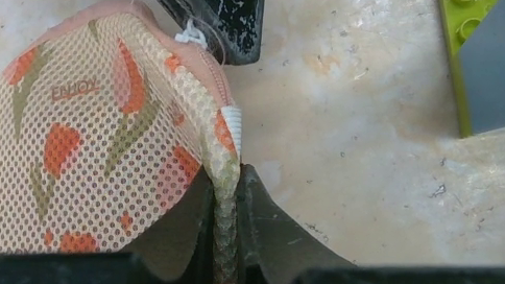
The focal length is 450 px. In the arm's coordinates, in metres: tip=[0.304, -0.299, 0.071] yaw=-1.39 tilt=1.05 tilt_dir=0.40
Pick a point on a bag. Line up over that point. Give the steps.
Bag: at (109, 113)
Where the gripper would land: (272, 177)
Offset right in the image ≈ -0.051 m
Offset up in the image ≈ 0.025 m
Image right, in the arm's axes = (cos(yaw), sin(yaw)) = (cos(-1.39), sin(-1.39)) = (0.180, -0.984)
Image up, in the arm's axes = (-sin(yaw), cos(yaw)) = (0.984, 0.180)
Move = offset right × image right + offset up × image up = -0.051 × (0.180, -0.984) + 0.025 × (0.984, 0.180) = (0.015, 0.055) m
Goal = tip + move = (0.304, -0.299) + (0.015, 0.055) = (0.319, -0.244) m
Length of the move = √(0.015² + 0.055²) = 0.057 m
Lined up already (within 0.02 m)? 0.057 ≥ 0.02, so no
